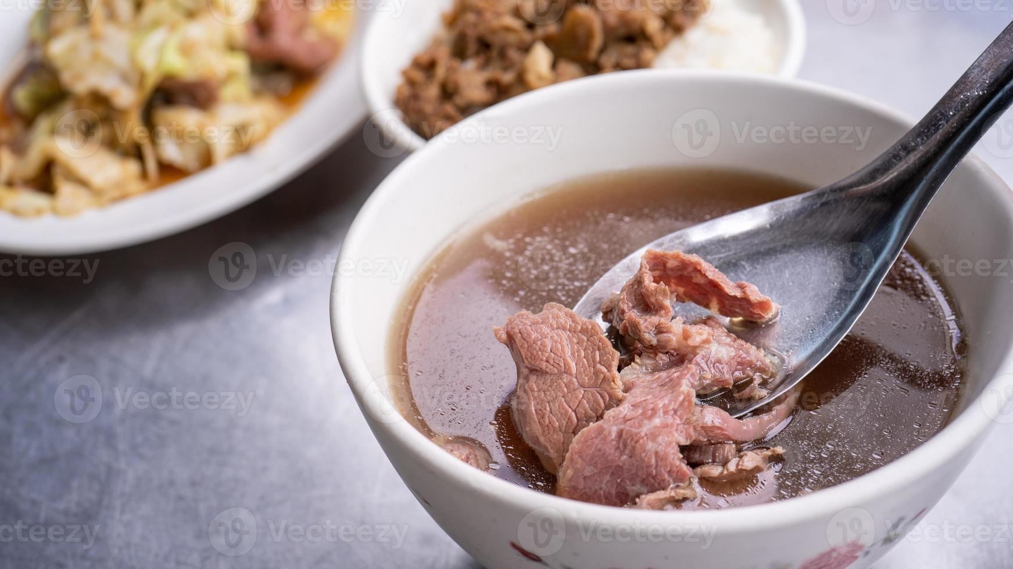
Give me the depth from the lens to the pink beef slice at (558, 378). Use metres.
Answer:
About 0.257 metres
